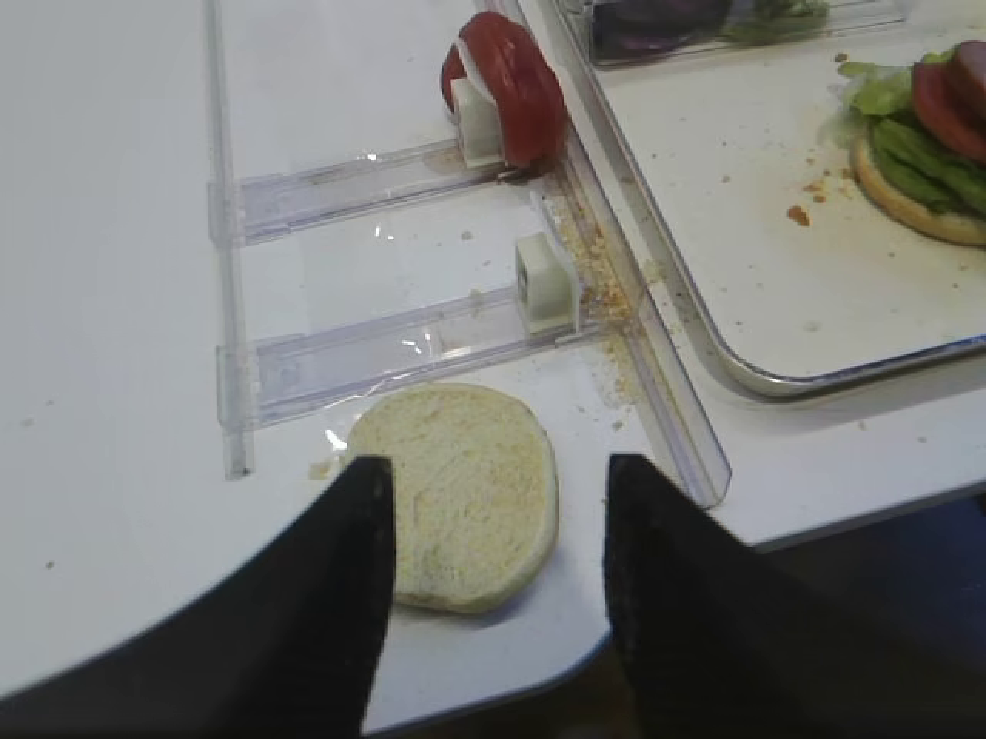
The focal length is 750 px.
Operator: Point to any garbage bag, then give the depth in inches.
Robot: no garbage bag visible
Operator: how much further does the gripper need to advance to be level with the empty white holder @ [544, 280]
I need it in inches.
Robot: approx. 7.1 inches
